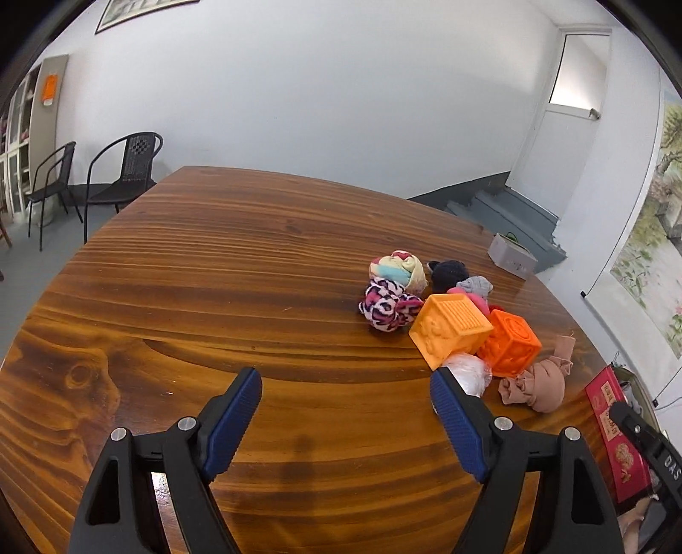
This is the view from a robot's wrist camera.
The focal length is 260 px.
> Which one is more in the foreground, the spot at pixel 409,125 or the spot at pixel 123,327?
The spot at pixel 123,327
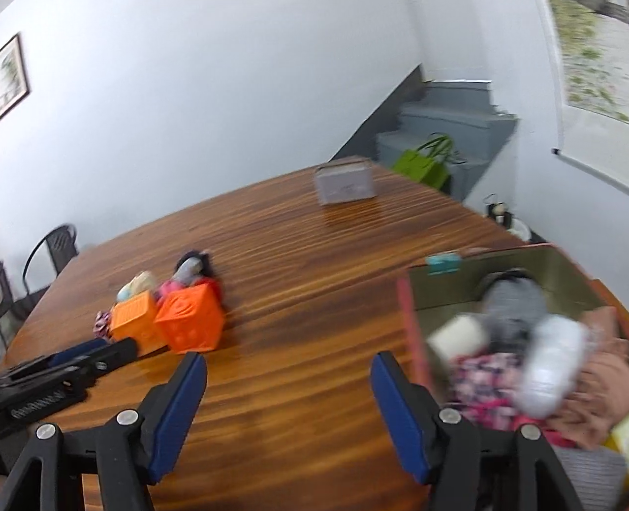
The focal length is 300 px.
> Which one is more in the foreground, the spot at pixel 92,206 or the spot at pixel 455,403?
The spot at pixel 455,403
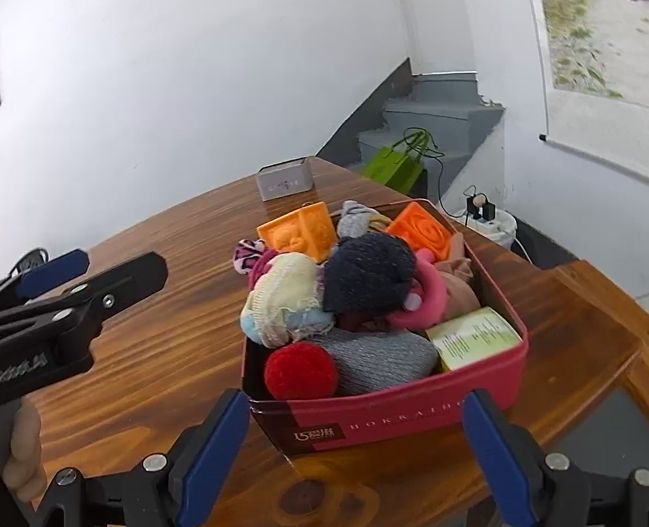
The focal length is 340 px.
> Which one is more in the foreground, the spot at pixel 239,520 or the spot at pixel 364,53?
The spot at pixel 239,520
